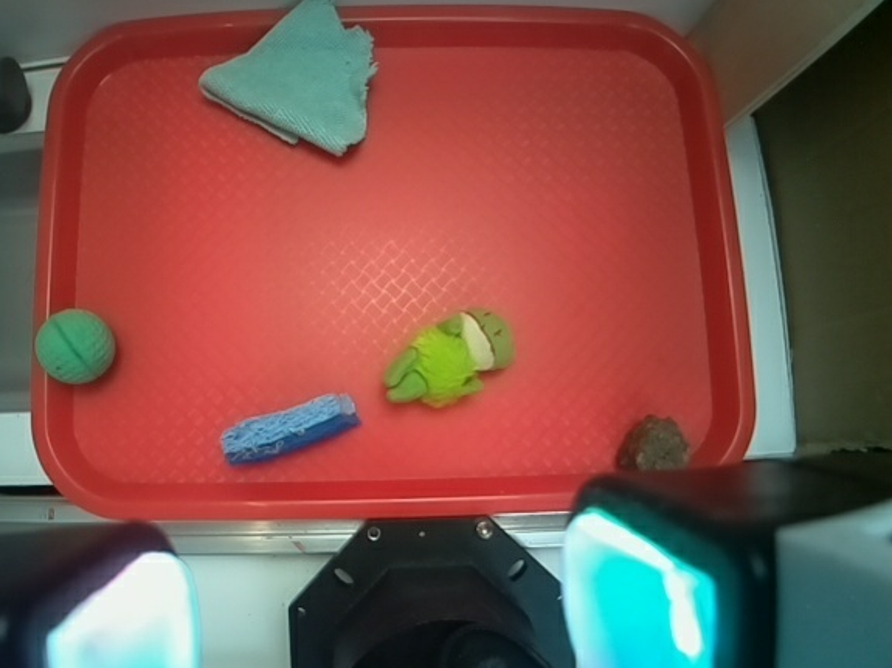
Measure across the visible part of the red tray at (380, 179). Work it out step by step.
True size ≈ 42.2 cm
Edge pixels: (37, 269), (739, 256)
Size in pixels = √((739 - 37)² + (269 - 256)²) = 702 px
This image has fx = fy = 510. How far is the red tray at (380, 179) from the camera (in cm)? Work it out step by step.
Depth = focal length · true size / size in pixels = 510 · 42.2 / 702 = 30.7 cm
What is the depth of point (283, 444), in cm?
28.5
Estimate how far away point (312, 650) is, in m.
0.275
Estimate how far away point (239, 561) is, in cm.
29.9
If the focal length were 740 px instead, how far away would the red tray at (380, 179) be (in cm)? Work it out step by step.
Depth = focal length · true size / size in pixels = 740 · 42.2 / 702 = 44.5 cm
